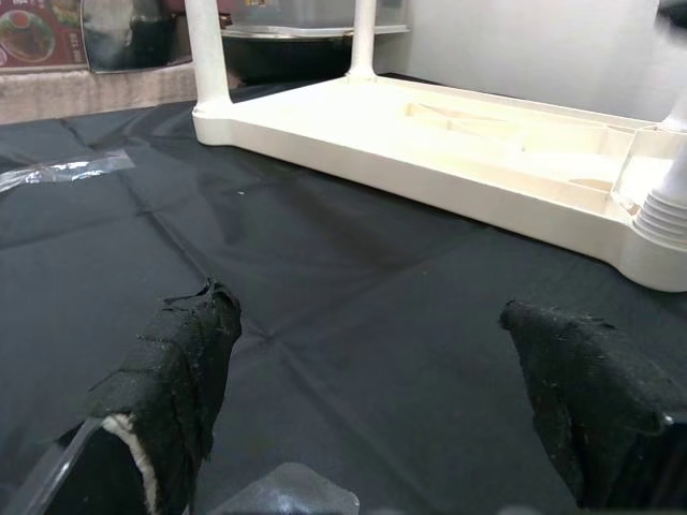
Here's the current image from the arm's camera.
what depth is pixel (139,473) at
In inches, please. roughly 2.4 in
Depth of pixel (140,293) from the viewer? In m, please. roughly 0.276 m
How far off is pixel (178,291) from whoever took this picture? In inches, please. roughly 11.0 in
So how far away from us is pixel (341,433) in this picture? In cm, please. roughly 19.7 cm
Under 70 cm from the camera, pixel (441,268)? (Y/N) Y
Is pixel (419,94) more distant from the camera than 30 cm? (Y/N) Y
